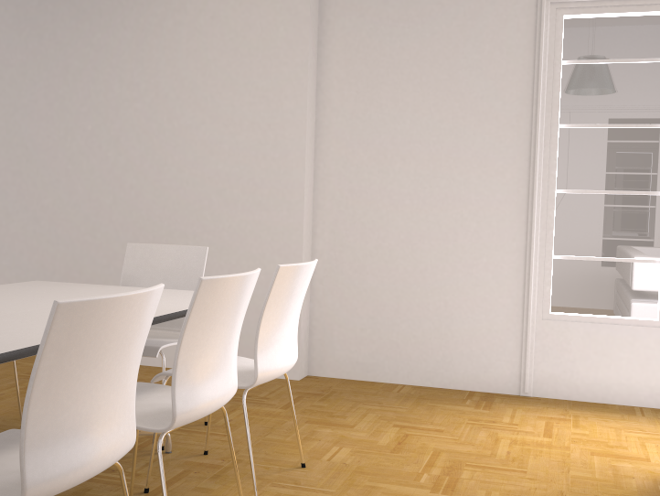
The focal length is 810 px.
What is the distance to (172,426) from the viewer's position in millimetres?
2449

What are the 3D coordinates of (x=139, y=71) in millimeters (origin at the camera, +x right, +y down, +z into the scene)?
(-1328, -1225, 5644)

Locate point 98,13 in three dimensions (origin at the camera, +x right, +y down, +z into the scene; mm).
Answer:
(-1636, -1655, 5721)

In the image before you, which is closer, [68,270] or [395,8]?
[395,8]

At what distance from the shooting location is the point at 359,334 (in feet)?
17.8

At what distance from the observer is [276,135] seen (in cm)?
537

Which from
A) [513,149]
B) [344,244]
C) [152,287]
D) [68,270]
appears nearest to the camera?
[152,287]

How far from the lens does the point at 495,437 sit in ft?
13.6

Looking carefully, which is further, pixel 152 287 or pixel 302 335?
pixel 302 335

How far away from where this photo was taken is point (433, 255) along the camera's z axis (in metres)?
5.28

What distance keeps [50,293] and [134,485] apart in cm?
97

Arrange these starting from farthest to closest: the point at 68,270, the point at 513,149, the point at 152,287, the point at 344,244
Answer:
the point at 68,270, the point at 344,244, the point at 513,149, the point at 152,287

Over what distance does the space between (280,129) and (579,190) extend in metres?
1.95

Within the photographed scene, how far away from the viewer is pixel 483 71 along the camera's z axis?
16.9 feet

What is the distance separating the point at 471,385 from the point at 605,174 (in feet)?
5.15

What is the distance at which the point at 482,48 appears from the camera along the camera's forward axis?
16.9 ft

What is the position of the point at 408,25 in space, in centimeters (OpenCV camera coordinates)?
(51, -144, 527)

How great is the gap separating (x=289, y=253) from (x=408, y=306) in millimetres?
859

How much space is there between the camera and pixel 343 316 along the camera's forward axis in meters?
5.47

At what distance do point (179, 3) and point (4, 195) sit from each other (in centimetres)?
195

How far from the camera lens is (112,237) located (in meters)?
5.75

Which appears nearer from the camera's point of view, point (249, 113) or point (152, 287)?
point (152, 287)

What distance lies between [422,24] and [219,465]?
3122 millimetres
